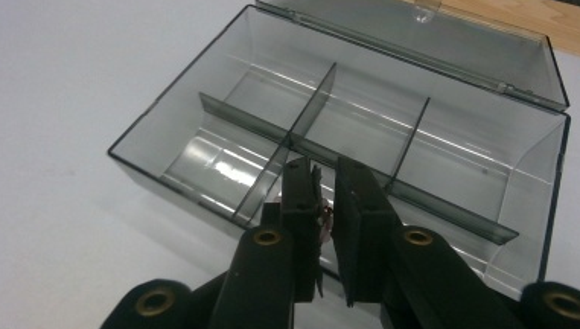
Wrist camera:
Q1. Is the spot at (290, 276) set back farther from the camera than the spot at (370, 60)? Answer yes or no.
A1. no

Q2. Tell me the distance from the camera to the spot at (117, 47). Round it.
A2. 25 cm

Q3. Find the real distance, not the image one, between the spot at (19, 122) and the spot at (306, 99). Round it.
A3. 19 cm

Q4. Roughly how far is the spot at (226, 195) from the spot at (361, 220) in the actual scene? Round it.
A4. 12 cm

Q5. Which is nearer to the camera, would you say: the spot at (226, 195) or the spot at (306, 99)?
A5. the spot at (226, 195)

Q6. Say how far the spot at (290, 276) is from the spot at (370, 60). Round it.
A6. 16 cm

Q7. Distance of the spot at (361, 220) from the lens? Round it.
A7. 7 cm

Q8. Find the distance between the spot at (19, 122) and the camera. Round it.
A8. 21 cm

